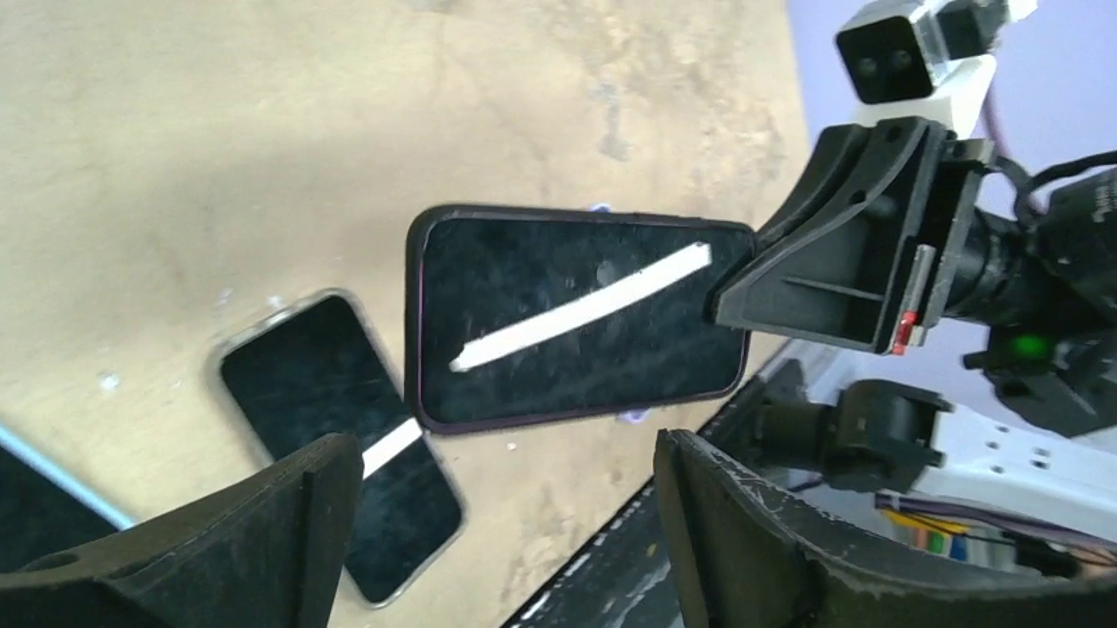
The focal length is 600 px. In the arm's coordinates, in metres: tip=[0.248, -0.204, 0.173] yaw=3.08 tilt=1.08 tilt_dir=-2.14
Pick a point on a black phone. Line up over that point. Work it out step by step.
Black phone: at (20, 514)
Where the gripper would land: (282, 408)
Error right in the picture ≈ -0.087 m
Error up in the picture ≈ -0.032 m
Picture right, in the arm's axes = (cos(yaw), sin(yaw)) = (cos(3.08), sin(3.08)) = (-0.998, 0.062)
Picture up, in the arm's axes = (-sin(yaw), cos(yaw)) = (-0.062, -0.998)
Move = error right · picture right + error up · picture up = -0.087 · (-0.998, 0.062) + (-0.032) · (-0.062, -0.998) = (0.089, 0.027) m
New position = tip + move = (0.248, -0.204) + (0.089, 0.027) = (0.337, -0.177) m
Distance to move = √(0.089² + 0.027²) = 0.093 m
Already lined up (within 0.02 m)? 0.093 ≥ 0.02, so no
